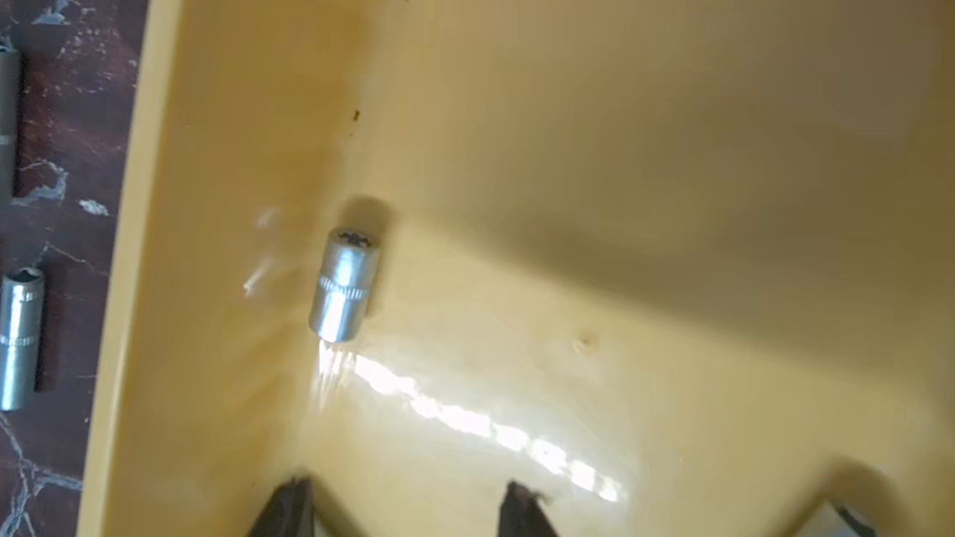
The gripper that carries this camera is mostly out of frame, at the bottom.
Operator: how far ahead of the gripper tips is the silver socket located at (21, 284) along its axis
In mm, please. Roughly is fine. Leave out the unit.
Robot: 89
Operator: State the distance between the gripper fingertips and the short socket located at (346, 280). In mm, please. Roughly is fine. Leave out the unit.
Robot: 56
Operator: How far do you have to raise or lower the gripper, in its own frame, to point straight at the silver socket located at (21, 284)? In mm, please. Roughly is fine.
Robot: 20 down
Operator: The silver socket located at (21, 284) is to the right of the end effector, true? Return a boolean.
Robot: false
